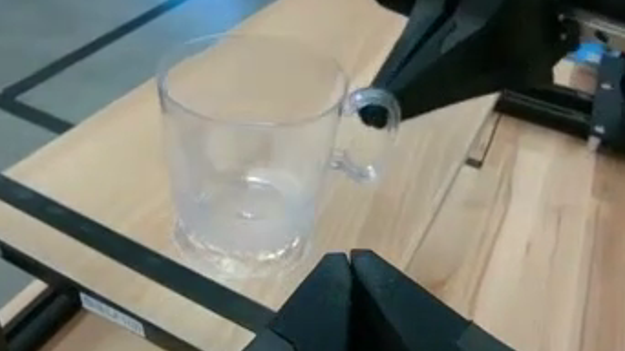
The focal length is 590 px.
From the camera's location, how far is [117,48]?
2385mm

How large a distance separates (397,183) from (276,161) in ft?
0.362

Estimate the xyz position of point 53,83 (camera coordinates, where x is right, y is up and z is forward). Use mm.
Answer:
(-954, 340, 2141)

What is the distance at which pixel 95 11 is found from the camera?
8.580 ft

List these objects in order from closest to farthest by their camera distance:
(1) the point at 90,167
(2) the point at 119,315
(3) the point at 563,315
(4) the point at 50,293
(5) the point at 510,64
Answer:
(2) the point at 119,315 → (5) the point at 510,64 → (1) the point at 90,167 → (4) the point at 50,293 → (3) the point at 563,315

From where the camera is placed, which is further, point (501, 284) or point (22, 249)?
point (501, 284)

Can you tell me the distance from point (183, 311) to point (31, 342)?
18.9 cm

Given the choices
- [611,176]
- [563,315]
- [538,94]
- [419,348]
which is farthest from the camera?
[538,94]

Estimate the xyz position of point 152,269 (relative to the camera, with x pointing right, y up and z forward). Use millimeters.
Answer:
(-64, -37, 233)

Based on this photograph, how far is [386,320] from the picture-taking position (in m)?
0.079

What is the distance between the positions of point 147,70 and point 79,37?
393mm

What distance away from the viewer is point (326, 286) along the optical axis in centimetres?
9.0

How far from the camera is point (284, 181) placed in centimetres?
23.1

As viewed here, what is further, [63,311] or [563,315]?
[563,315]

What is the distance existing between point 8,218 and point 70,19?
2.558 meters

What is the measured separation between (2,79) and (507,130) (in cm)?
201.3

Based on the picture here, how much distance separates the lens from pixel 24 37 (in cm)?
237.6

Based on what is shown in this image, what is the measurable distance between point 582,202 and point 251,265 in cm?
42.0

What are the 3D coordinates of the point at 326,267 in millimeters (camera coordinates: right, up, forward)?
(2, -15, 97)

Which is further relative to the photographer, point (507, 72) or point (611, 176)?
point (611, 176)

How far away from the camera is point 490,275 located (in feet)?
1.568

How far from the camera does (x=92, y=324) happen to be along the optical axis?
0.395 metres

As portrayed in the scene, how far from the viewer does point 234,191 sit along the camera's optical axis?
230mm
